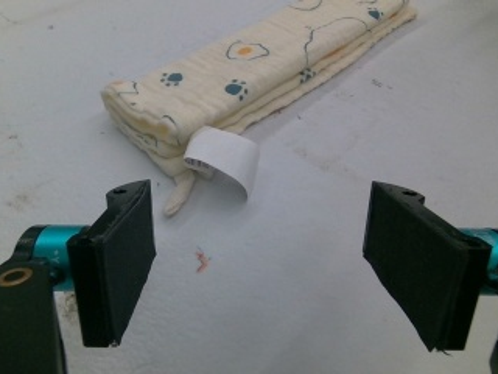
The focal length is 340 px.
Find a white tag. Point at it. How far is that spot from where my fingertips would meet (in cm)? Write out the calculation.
Where the fingertips would meet: at (256, 209), depth ~ 11.4 cm
White tag: at (221, 151), depth ~ 17.9 cm
Ahead = object depth - fingertip depth = 17.9 - 11.4 = 6.5 cm
Right of the fingertips ~ -1.3 cm
Down from the fingertips ~ -2.6 cm
Distance = sqrt(ahead**2 + right**2 + down**2) = sqrt(6.5**2 + (-1.3)**2 + (-2.6)**2) = 7.1 cm
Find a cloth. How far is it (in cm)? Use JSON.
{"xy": [245, 77], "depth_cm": 21.2}
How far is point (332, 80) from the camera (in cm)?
25.5
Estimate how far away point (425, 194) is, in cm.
19.0
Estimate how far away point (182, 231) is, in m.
0.17
